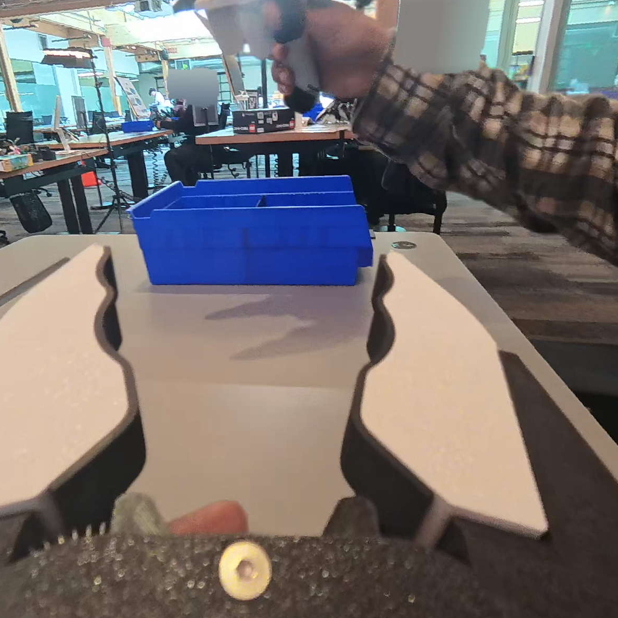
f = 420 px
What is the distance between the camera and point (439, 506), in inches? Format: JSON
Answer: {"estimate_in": 2.6}
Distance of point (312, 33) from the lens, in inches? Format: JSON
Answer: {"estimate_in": 14.0}
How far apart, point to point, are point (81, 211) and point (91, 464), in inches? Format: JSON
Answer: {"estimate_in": 145.6}
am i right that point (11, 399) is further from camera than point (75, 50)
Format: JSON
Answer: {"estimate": false}
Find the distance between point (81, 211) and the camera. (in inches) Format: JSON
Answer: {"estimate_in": 124.6}
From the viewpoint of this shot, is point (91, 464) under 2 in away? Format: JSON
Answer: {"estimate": false}
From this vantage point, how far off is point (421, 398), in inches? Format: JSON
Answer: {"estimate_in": 3.2}
